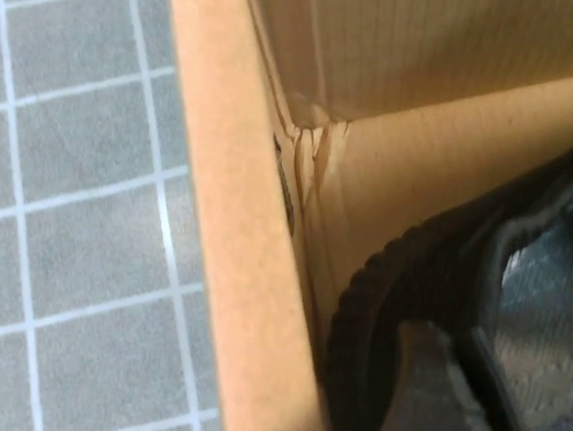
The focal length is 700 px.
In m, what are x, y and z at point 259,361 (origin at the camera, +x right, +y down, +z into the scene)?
(-0.004, 0.021, 0.100)

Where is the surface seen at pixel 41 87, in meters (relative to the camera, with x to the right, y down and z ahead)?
(-0.092, -0.048, 0.268)

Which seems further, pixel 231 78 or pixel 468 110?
pixel 468 110

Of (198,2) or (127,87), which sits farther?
(127,87)

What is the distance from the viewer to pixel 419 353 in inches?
3.77

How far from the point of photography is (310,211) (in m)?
0.230

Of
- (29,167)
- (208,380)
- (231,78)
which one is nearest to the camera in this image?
(231,78)

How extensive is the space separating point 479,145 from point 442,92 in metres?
0.021

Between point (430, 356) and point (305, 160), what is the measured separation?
14.7cm

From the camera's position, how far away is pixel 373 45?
0.196m

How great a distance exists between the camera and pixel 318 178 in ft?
0.767

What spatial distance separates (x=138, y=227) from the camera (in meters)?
0.245

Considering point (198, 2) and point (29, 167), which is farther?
point (29, 167)

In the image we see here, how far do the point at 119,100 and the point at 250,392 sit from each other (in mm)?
185

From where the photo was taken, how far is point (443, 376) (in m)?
0.088

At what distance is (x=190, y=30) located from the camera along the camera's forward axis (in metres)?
0.117

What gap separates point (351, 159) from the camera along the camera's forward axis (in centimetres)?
23.4

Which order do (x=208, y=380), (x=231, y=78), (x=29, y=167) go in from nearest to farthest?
(x=231, y=78)
(x=208, y=380)
(x=29, y=167)

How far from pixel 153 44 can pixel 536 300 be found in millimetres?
166

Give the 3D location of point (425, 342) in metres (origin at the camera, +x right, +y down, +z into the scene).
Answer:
(0.020, 0.018, 0.100)

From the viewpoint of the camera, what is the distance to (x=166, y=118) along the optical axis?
25.8 centimetres

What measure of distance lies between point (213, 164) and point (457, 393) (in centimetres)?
5.1
